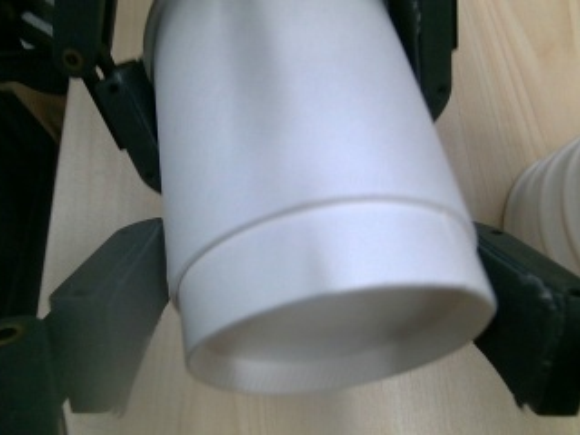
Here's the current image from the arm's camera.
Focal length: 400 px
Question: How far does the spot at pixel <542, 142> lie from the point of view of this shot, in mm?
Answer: 195 mm.

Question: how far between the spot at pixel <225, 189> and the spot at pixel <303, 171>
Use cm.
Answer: 1.5 cm.

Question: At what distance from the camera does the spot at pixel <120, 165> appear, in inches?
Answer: 6.8 in.

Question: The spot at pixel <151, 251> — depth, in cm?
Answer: 7.3 cm.

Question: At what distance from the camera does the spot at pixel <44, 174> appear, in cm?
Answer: 23.2 cm.

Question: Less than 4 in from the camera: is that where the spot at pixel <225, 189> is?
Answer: Yes.

